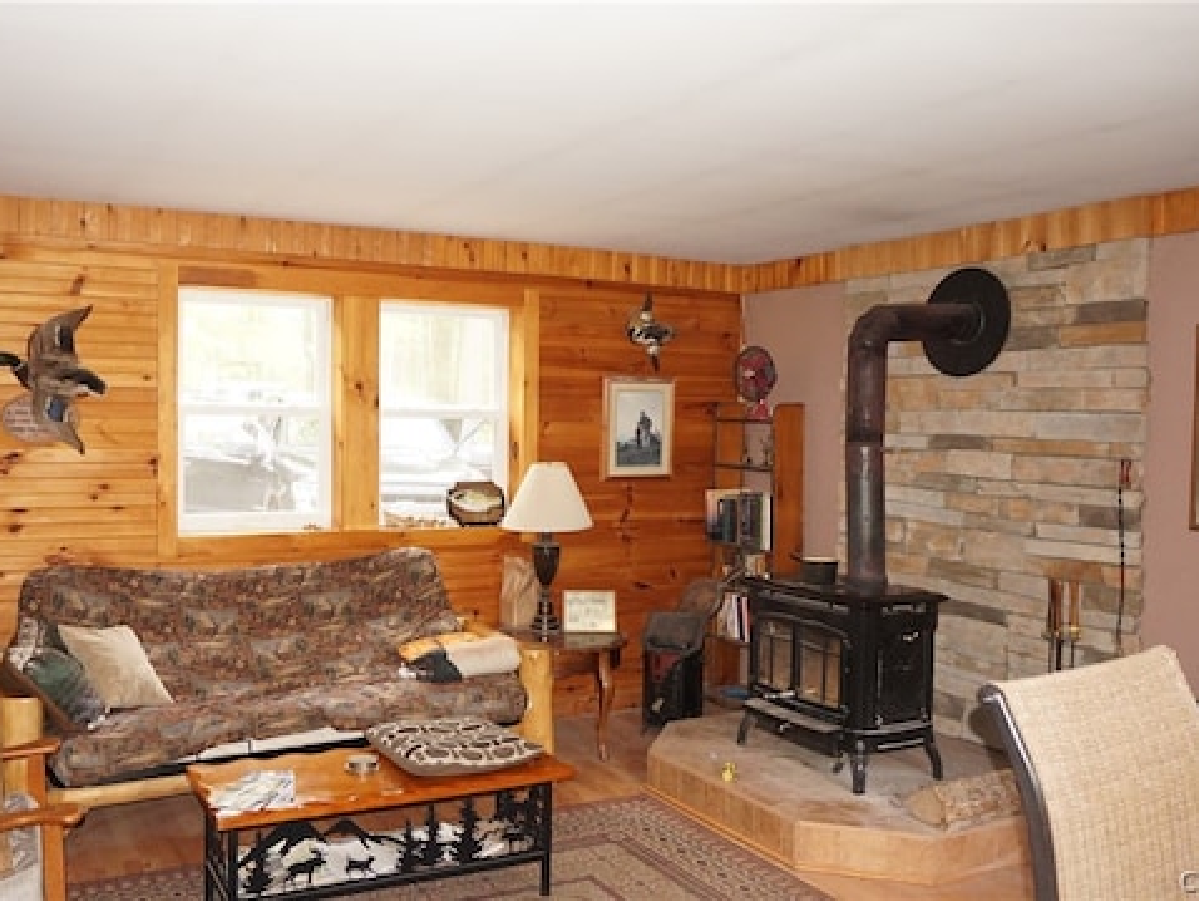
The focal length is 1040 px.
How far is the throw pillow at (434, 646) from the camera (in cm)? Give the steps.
Endpoints: (398, 653), (482, 636)
Physical size ≈ 35.9 cm
Size in pixels = √((482 - 398)² + (653 - 636)²) = 86 px
Distance = focal length × physical size / size in pixels = 1040 × 35.9 / 86 = 434.1 cm
